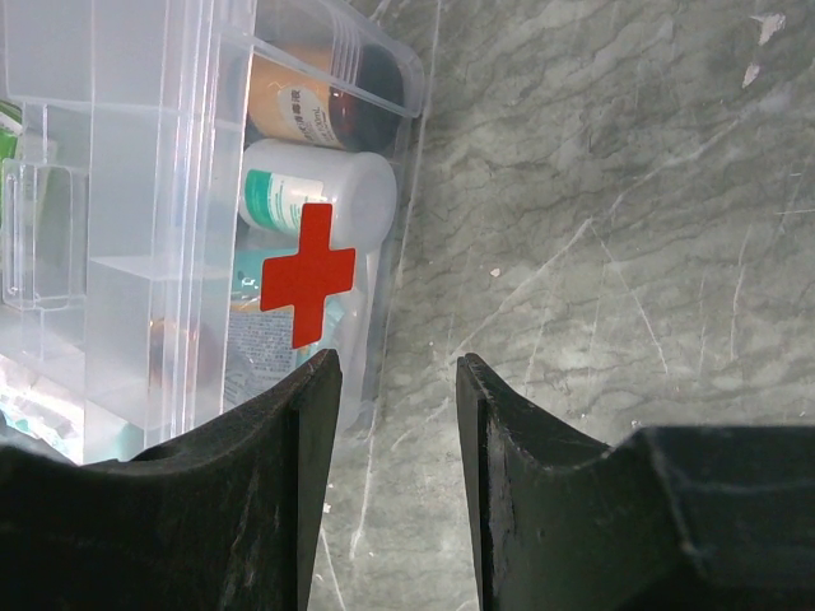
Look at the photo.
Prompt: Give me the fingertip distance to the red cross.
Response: Around 6.4 centimeters, I'd say.

